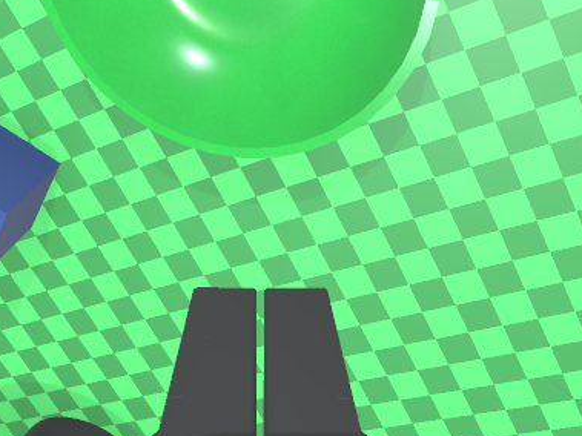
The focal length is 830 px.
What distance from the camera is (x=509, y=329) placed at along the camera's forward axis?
0.261 meters

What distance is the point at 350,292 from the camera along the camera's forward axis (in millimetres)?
270

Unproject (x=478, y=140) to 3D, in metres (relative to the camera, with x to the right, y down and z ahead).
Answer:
(0.052, -0.021, 0.230)

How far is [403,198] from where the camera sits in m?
0.246

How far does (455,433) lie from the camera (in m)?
0.290

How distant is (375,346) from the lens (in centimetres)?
27.9

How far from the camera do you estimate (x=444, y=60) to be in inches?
8.65

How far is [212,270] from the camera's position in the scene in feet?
0.923

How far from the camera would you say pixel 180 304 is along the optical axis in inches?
11.56

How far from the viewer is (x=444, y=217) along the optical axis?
0.246m

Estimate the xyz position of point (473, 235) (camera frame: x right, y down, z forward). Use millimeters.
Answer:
(54, 5, 246)
